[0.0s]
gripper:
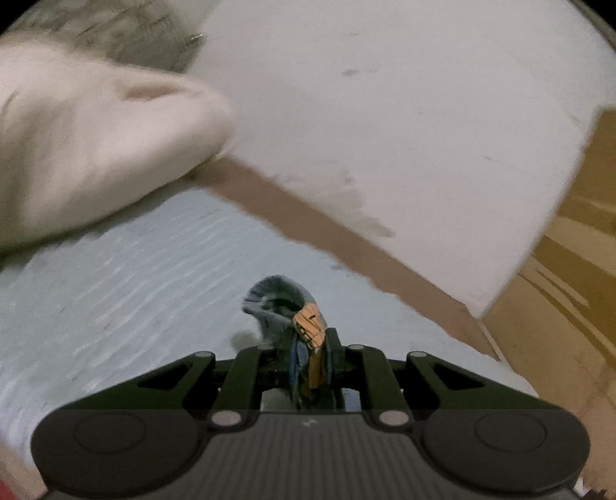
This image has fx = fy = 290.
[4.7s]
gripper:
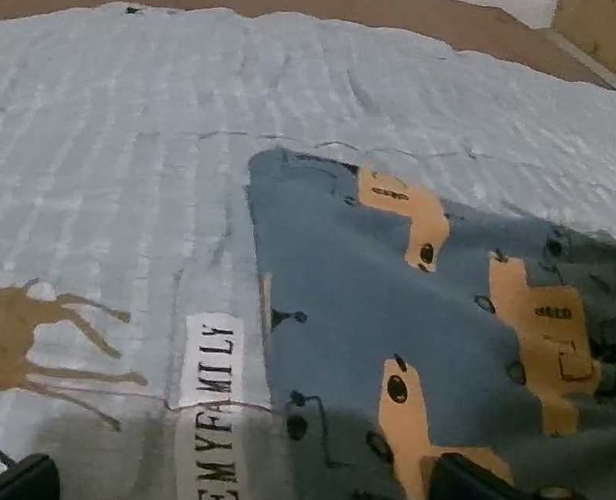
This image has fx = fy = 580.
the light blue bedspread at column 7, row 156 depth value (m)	0.30
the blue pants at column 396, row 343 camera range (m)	0.20
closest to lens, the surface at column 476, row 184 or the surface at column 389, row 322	surface at column 389, row 322
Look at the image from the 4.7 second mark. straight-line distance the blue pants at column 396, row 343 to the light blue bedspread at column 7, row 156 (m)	0.24
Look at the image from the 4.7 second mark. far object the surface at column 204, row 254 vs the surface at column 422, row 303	surface at column 204, row 254
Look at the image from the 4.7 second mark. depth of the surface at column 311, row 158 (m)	0.29
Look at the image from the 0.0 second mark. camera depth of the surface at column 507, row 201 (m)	1.28
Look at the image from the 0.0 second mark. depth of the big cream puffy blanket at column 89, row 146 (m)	0.25
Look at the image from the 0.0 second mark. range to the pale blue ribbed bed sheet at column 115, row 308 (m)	0.24
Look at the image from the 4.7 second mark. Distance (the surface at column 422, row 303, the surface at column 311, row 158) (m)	0.10
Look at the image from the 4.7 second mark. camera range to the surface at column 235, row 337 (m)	0.21
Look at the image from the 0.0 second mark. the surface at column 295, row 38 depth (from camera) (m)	1.20
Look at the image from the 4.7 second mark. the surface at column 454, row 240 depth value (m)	0.25
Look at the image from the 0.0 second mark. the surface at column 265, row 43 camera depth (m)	1.22
